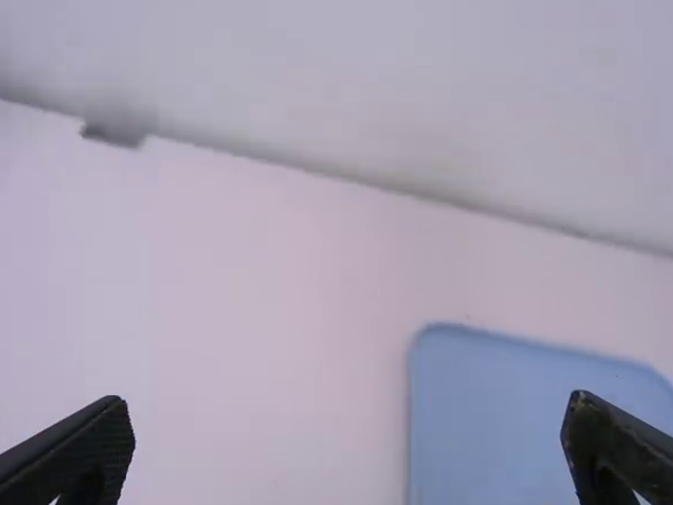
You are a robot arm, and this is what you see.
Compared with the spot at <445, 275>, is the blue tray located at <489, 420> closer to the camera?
Yes
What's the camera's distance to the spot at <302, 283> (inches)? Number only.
17
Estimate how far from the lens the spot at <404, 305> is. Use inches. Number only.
17
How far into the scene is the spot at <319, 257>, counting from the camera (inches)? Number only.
18
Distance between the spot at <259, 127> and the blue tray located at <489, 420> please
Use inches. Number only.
15
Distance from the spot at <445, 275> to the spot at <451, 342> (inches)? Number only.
3
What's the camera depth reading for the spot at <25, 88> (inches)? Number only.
20
